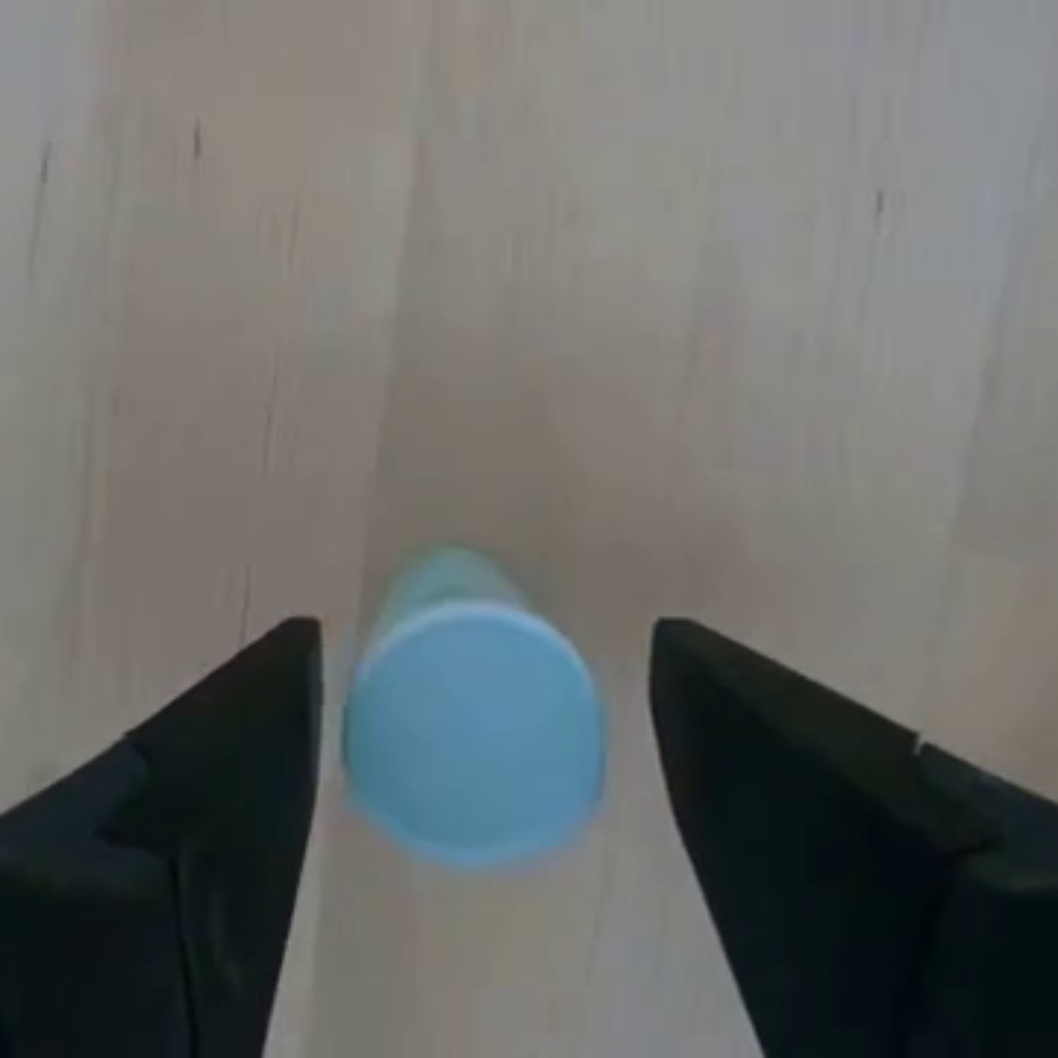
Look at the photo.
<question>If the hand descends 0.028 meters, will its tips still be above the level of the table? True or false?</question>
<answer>True.</answer>
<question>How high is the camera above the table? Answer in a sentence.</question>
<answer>It's 0.152 meters up.</answer>
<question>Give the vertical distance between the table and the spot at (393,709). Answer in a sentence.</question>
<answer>Its height is 0.064 meters.</answer>
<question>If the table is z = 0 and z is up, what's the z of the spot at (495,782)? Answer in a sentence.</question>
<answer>It's 0.064 meters up.</answer>
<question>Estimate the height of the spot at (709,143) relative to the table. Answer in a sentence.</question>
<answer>Its height is 0.000 meters.</answer>
